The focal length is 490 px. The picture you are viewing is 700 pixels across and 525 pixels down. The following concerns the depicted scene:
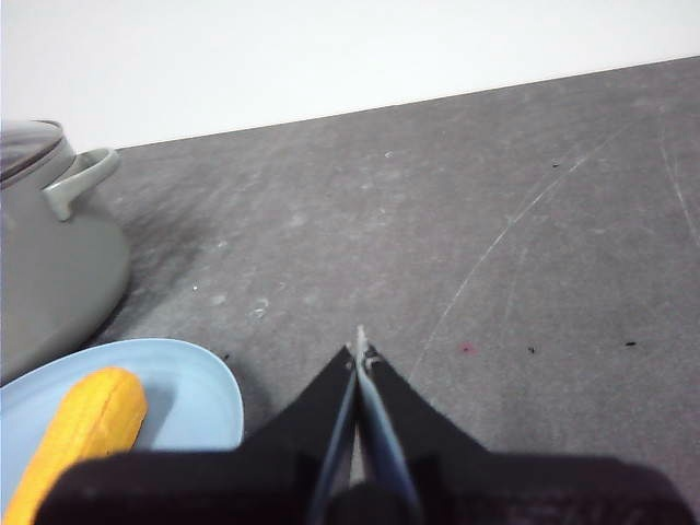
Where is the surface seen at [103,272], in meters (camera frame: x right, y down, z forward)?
(-0.190, 0.009, 0.369)

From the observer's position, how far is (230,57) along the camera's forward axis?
734mm

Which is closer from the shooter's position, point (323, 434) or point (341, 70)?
point (323, 434)

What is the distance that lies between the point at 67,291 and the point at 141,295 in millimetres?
87

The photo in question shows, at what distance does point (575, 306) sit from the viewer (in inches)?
12.15

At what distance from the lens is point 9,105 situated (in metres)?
0.813

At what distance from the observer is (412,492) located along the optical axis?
0.071 meters

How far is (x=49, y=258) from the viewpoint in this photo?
32.8 cm

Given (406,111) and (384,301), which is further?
(406,111)

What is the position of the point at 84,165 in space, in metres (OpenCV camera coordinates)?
(-0.204, -0.071, 0.370)

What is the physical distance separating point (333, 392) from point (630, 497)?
0.190 ft

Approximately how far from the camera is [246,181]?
60.3 centimetres

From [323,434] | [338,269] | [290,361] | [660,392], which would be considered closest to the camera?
[323,434]

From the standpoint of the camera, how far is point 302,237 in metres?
0.456

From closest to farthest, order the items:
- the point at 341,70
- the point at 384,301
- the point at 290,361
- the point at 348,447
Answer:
the point at 348,447 → the point at 290,361 → the point at 384,301 → the point at 341,70

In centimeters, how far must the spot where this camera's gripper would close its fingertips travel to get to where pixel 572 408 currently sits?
16.4

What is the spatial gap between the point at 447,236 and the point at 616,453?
215 millimetres

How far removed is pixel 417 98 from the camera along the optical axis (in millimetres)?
735

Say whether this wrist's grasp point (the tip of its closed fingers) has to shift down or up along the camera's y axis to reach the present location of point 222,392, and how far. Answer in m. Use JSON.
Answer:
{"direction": "down", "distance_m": 0.051}

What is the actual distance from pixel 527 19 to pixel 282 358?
57.9cm

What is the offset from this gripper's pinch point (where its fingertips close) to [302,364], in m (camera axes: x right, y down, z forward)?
(-0.036, 0.040, 0.181)

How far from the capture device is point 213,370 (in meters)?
0.299

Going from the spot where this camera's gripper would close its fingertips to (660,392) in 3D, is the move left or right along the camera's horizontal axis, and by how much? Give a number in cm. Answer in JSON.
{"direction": "right", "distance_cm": 15.0}

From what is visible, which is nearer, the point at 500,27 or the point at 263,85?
the point at 500,27

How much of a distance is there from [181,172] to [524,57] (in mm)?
499

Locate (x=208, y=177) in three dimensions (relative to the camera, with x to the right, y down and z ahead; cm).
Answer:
(-19.5, -10.8, 64.1)

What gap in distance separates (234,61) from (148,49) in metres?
0.132
